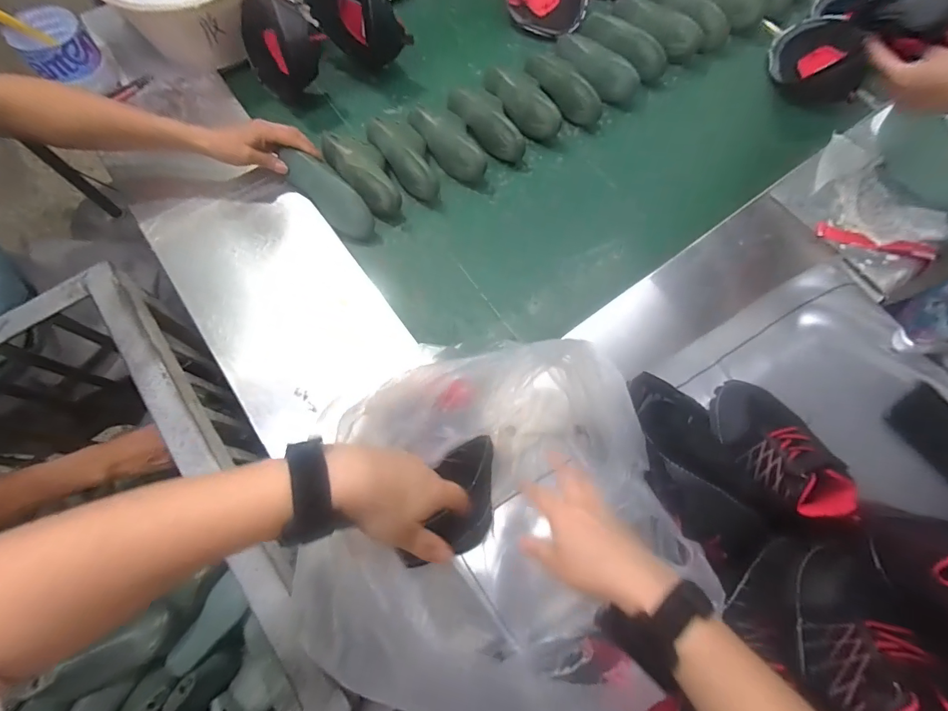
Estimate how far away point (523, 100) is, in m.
0.74
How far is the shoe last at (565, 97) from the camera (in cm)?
78.5
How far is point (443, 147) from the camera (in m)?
0.71
